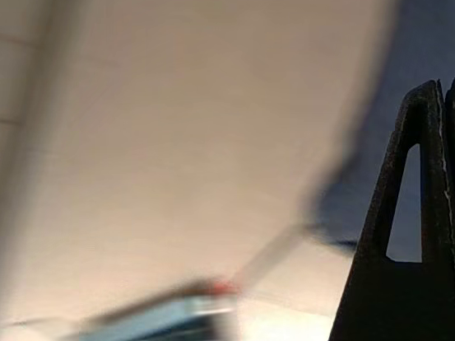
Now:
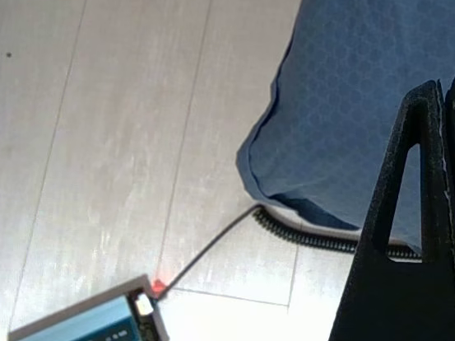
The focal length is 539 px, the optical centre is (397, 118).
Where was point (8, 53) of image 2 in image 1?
[103, 61]
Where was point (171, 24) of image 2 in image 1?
[250, 39]
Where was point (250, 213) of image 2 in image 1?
[314, 227]
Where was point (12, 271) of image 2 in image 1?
[95, 263]
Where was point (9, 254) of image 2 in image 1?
[93, 247]
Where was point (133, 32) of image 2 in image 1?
[215, 46]
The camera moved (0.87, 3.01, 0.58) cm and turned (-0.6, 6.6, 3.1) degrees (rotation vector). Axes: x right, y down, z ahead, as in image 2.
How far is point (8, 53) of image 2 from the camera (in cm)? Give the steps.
Same point in image 1: (103, 61)
Lens distortion: too large to triangulate
Estimated depth ≈ 97.1 cm
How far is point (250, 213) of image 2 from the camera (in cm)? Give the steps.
Same point in image 1: (314, 227)
Lens distortion: small
Corrected for the turn = (314, 227) rotated by (0.6, -6.6, -3.1) degrees = (255, 230)
Shift in y = 230 − 213 = 17 px
Pixels from centre = 230 − 118 = 112 px
Depth = (focal length × move down − pixels from centre × move ahead) / shift = (539 × 3.01 − 112 × 0.58) / 17 = (1622.39 − 64.96) / 17 = 1557.43 / 17 = 91.6 cm
